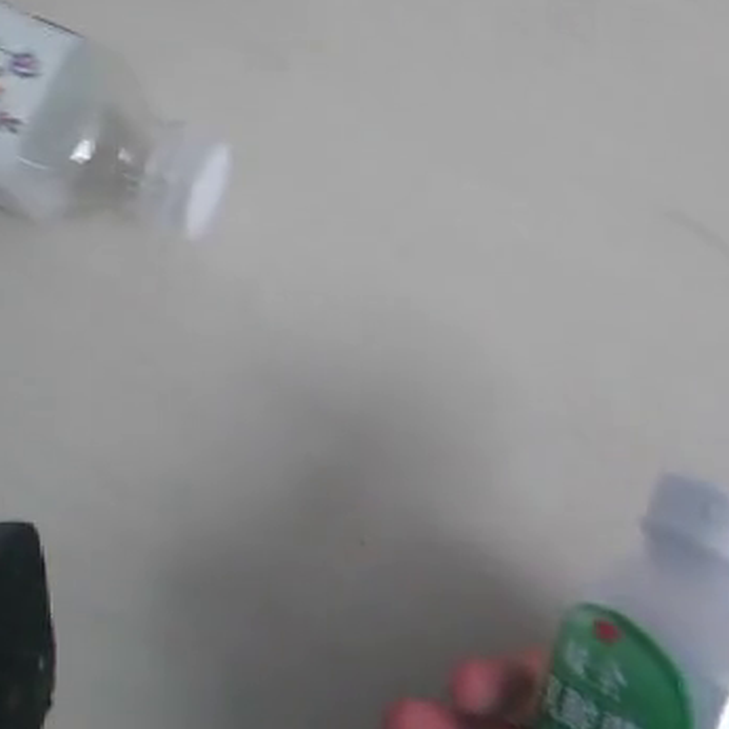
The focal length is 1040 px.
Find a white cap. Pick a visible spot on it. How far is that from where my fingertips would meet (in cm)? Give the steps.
Where the fingertips would meet: at (404, 593), depth ≈ 12.0 cm
White cap: at (186, 180), depth ≈ 35.4 cm
Forward = object depth - fingertip depth = 35.4 - 12.0 = 23.4 cm
Right of the fingertips ≈ -7.1 cm
Down from the fingertips ≈ -7.5 cm
Straight-line distance = √(forward² + right² + down²) = √(23.4² + (-7.1)² + (-7.5)²) = 25.6 cm
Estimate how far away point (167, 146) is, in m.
0.36
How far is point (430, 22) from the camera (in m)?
0.43
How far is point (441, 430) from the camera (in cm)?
38.7
